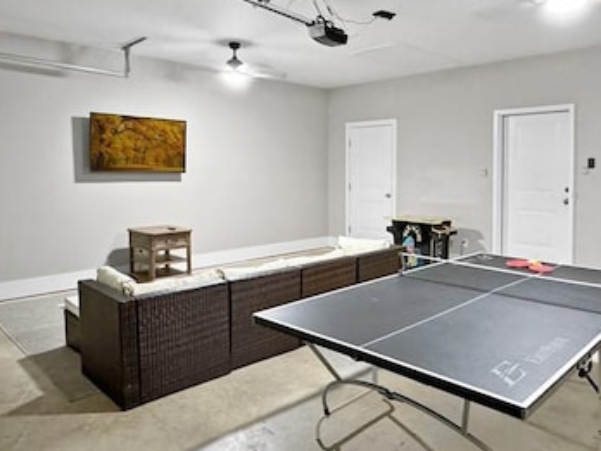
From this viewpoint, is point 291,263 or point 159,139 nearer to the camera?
point 291,263

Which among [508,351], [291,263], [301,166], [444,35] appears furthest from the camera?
[301,166]

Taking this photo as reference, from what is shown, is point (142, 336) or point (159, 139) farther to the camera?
point (159, 139)

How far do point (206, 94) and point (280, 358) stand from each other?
178 inches

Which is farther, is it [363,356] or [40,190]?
[40,190]

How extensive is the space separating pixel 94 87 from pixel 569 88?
5186 mm

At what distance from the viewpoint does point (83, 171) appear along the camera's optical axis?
20.4 ft

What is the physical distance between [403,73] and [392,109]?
545 mm

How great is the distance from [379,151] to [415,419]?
5.67 metres

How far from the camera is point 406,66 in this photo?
22.4 ft

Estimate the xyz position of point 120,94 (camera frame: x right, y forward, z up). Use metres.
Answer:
(-2.05, 6.48, 1.46)

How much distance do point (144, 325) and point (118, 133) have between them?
3.88 m

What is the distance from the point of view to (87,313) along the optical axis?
3353 millimetres

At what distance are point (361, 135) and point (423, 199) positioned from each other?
1.55 meters

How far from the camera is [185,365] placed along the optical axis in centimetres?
324

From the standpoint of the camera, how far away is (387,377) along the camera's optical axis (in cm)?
338

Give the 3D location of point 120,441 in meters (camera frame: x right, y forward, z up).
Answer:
(-0.90, 2.63, -1.09)

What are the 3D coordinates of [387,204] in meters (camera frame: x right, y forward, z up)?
(1.29, 7.84, 0.28)

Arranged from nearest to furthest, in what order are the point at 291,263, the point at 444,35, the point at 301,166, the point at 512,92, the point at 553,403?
1. the point at 553,403
2. the point at 291,263
3. the point at 444,35
4. the point at 512,92
5. the point at 301,166

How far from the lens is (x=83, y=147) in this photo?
20.4 feet

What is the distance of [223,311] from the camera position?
3404 mm

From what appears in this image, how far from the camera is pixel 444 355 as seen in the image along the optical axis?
1.78 metres

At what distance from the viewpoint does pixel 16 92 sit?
5723mm
